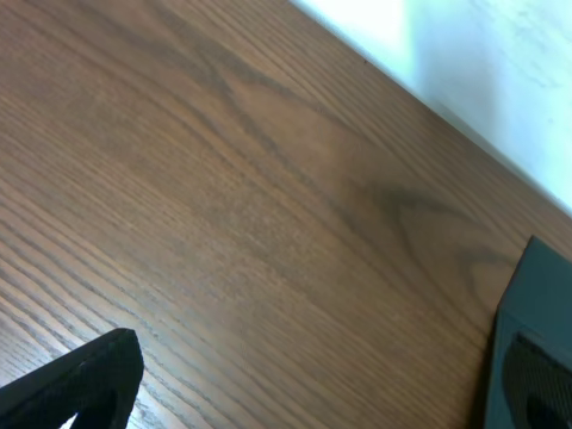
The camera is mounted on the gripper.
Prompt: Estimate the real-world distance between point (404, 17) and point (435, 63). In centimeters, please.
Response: 5.0 centimeters

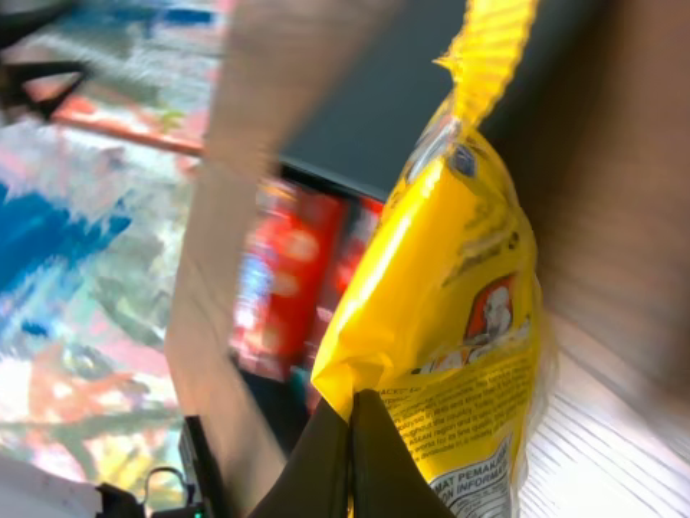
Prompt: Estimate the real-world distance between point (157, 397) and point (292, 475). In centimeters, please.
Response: 150.0 centimeters

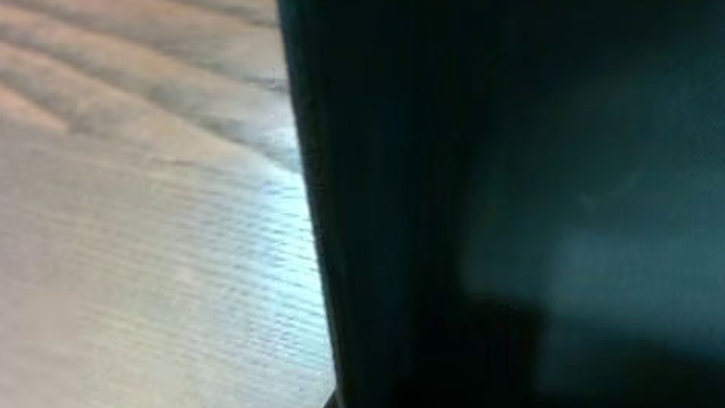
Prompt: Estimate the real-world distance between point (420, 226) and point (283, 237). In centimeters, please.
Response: 4.3 centimeters

